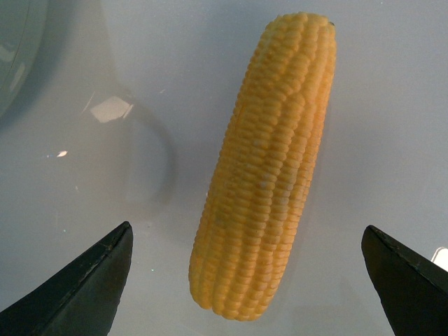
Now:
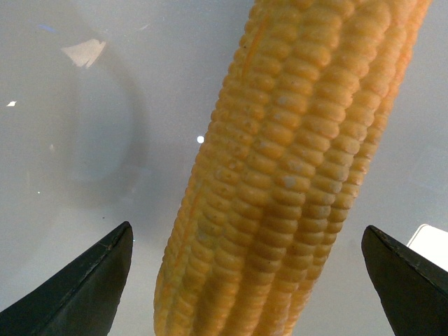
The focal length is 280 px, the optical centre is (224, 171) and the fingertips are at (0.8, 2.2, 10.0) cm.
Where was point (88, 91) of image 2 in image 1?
[136, 138]
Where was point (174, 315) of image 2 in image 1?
[204, 274]
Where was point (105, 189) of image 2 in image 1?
[150, 206]
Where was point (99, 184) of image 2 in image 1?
[145, 203]
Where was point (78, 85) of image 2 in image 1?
[130, 134]
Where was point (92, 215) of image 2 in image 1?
[140, 225]
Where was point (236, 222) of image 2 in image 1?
[237, 210]
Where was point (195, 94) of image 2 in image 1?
[208, 139]
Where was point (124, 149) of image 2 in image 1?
[162, 178]
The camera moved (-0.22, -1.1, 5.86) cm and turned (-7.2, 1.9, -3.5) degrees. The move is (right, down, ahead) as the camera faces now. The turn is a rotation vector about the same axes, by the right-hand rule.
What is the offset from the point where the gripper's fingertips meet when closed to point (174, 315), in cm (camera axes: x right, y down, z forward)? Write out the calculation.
Match in image 1: (204, 274)
Lens distortion: small
Without the rotation = (204, 274) rotated by (7.2, -1.9, 3.5) degrees = (191, 234)
Parallax in y = 234 - 315 = -81 px
Pixels from centre = 234 - 171 = 63 px
Depth = (focal length * move down - pixels from centre * move ahead) / parallax = (280 * (-1.1) - 63 * 5.86) / (-81) = (-308 - 369.18) / (-81) = -677.18 / (-81) = 8.4 cm
Right of the camera = (x - centre x) * depth / focal length = (174 - 224) * 8.4 / 280 = -1.5 cm
Down from the camera = (y - centre y) * depth / focal length = (315 - 171) * 8.4 / 280 = 4.3 cm
Offset = (right, down, depth) - fingertips = (-1.5, 4.3, 8.4) - (0.8, 2.2, 10.0) = (-2.3, 2.1, -1.6) cm
Would the fingertips close on that exact spot? maybe
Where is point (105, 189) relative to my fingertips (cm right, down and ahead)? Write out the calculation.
Match in image 1: (150, 206)
Lens distortion: small
Without the rotation = (150, 206) rotated by (7.2, -1.9, 3.5) degrees = (140, 166)
Parallax in x = 140 - 105 = 35 px
Pixels from centre = 140 - 224 = -84 px
Depth = (focal length * move right - pixels from centre * move ahead) / parallax = (280 * (-0.22) - (-84) * 5.86) / 35 = (-61.6 - (-492.24)) / 35 = 430.64 / 35 = 12.3 cm
Right of the camera = (x - centre x) * depth / focal length = (105 - 224) * 12.3 / 280 = -5.2 cm
Down from the camera = (y - centre y) * depth / focal length = (189 - 171) * 12.3 / 280 = 0.8 cm
Offset = (right, down, depth) - fingertips = (-5.2, 0.8, 12.3) - (0.8, 2.2, 10.0) = (-6.0, -1.4, 2.3) cm
Would the fingertips close on that exact spot? no
